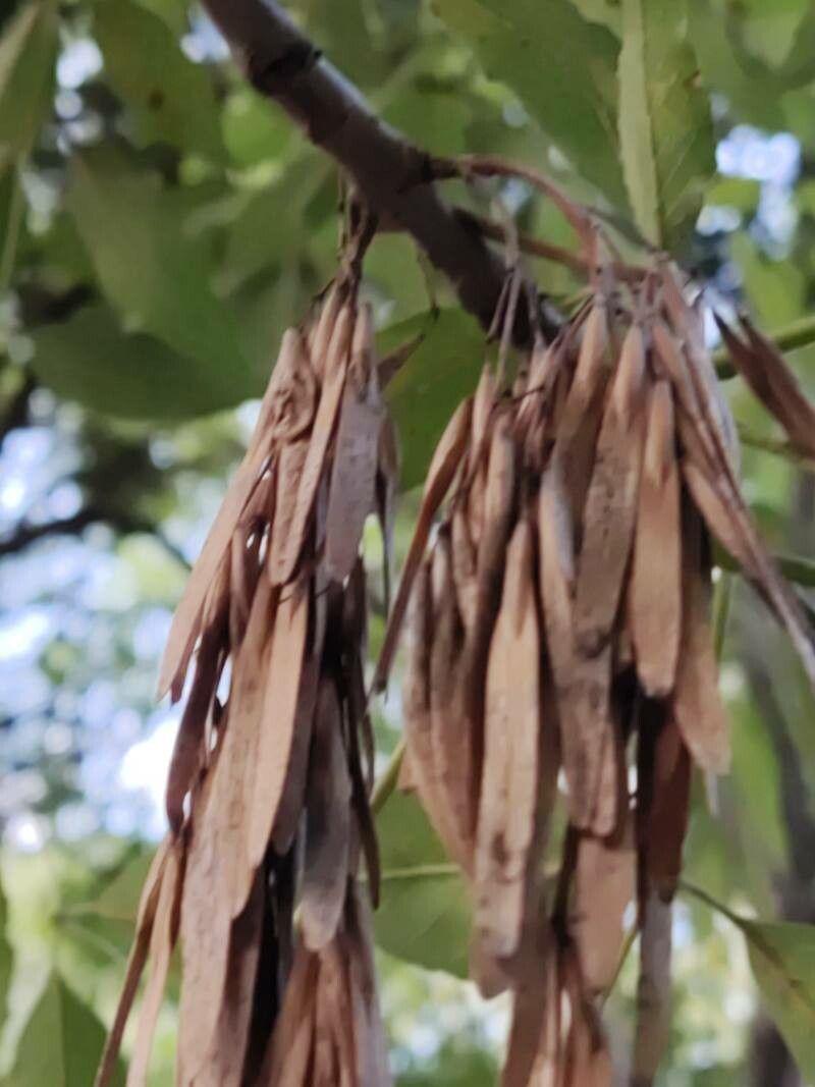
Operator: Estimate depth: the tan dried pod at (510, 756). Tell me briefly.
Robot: 14.9 cm, roughly.
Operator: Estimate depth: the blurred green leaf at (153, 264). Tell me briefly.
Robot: 25.5 cm, roughly.
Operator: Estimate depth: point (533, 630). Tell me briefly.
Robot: 15.3 cm, roughly.
